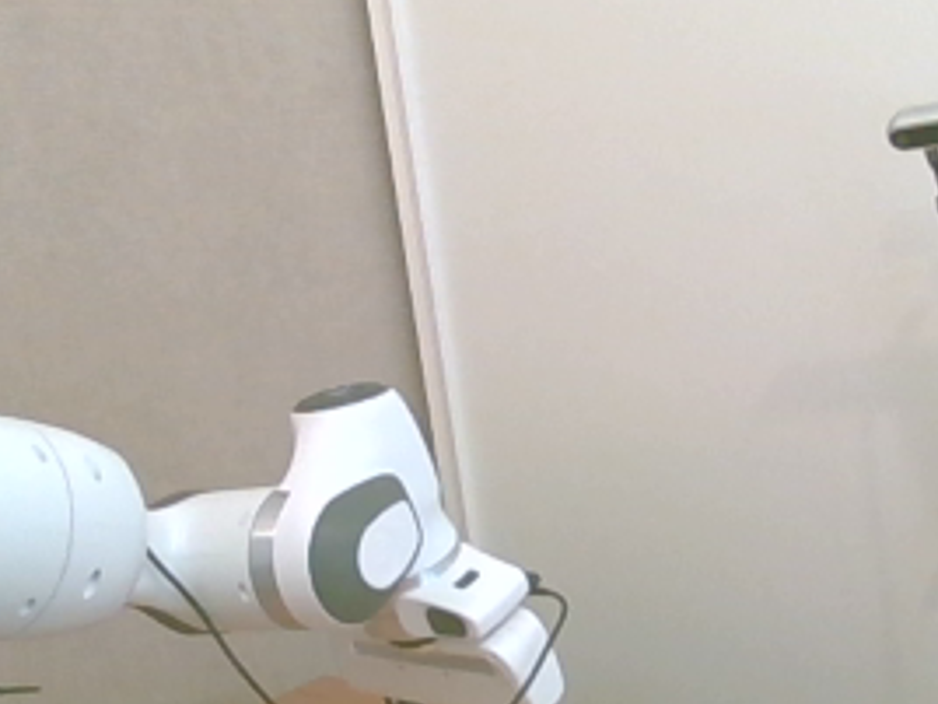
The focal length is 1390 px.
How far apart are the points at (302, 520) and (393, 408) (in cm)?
11.4
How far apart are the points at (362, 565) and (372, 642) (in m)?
0.19
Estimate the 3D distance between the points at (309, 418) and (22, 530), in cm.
30.2
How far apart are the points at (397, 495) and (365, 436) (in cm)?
4.6
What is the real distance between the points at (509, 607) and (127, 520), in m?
0.33
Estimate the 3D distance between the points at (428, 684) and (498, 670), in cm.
7.9
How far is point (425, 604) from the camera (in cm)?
95.3
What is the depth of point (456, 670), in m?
1.00
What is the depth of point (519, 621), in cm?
96.6
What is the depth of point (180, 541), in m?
0.90
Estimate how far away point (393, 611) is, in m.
0.96
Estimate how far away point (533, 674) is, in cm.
96.1
